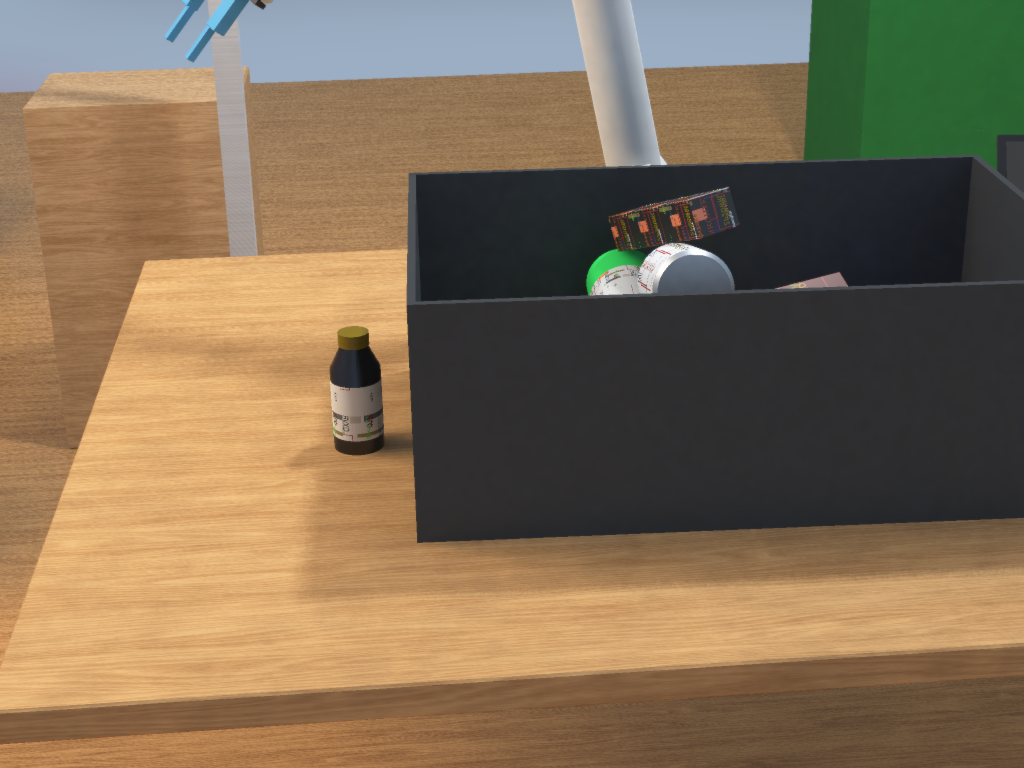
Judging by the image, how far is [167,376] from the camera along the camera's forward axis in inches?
70.56

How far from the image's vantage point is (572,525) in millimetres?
1434

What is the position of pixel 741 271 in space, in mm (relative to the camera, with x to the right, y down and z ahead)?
(246, -121, 1769)

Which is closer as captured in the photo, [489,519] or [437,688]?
[437,688]

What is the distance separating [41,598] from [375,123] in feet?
13.66

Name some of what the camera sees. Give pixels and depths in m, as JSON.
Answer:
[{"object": "bottle", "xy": [356, 394], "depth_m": 1.573}]

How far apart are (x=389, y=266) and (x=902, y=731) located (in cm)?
92.8

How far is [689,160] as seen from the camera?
4903 millimetres

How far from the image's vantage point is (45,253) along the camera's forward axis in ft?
9.67

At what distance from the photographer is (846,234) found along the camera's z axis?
175.9 centimetres

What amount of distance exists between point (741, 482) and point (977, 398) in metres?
0.21

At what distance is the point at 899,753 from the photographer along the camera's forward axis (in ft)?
7.14

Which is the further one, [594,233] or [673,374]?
[594,233]

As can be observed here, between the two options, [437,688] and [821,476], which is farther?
[821,476]

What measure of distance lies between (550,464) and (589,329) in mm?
127

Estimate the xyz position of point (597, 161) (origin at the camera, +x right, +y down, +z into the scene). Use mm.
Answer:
(255, -663, 4911)

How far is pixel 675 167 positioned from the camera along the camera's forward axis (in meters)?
1.72

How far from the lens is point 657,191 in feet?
5.67
